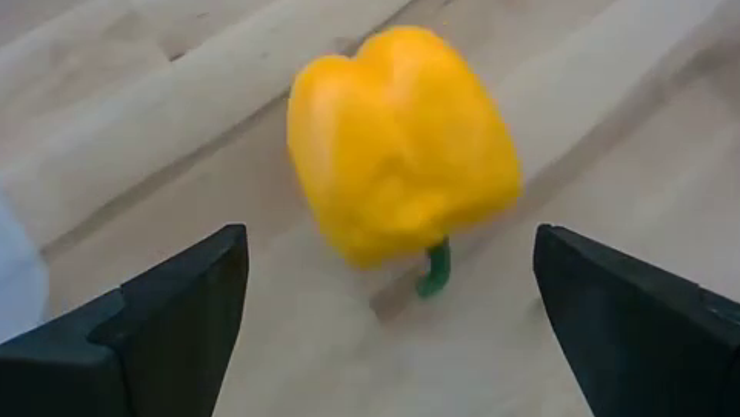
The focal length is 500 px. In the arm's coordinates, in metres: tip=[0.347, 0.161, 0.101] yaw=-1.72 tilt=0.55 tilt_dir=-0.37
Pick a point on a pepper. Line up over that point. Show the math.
Pepper: at (403, 159)
Where the gripper would land: (360, 249)
Offset right in the picture ≈ 0.011 m
Offset up in the picture ≈ 0.027 m
Picture right, in the arm's axes = (cos(yaw), sin(yaw)) = (cos(-1.72), sin(-1.72)) = (-0.149, -0.989)
Picture up, in the arm's axes = (-sin(yaw), cos(yaw)) = (0.989, -0.149)
Move = offset right · picture right + offset up · picture up = 0.011 · (-0.149, -0.989) + 0.027 · (0.989, -0.149) = (0.025, -0.015) m
New position = tip + move = (0.347, 0.161) + (0.025, -0.015) = (0.372, 0.146) m
Distance to move = √(0.025² + (-0.015)²) = 0.029 m
Lined up already (within 0.02 m)? 0.029 ≥ 0.02, so no
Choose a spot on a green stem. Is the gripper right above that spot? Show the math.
Green stem: at (431, 283)
Where the gripper would land: (360, 249)
Offset right in the picture ≈ 0.038 m
Offset up in the picture ≈ -0.013 m
Picture right, in the arm's axes = (cos(yaw), sin(yaw)) = (cos(-1.72), sin(-1.72)) = (-0.149, -0.989)
Picture up, in the arm's axes = (-sin(yaw), cos(yaw)) = (0.989, -0.149)
Move = offset right · picture right + offset up · picture up = 0.038 · (-0.149, -0.989) + (-0.013) · (0.989, -0.149) = (-0.019, -0.036) m
New position = tip + move = (0.347, 0.161) + (-0.019, -0.036) = (0.328, 0.125) m
Distance to move = √((-0.019)² + (-0.036)²) = 0.041 m
Lined up (within 0.02 m)? 0.041 ≥ 0.02, so no
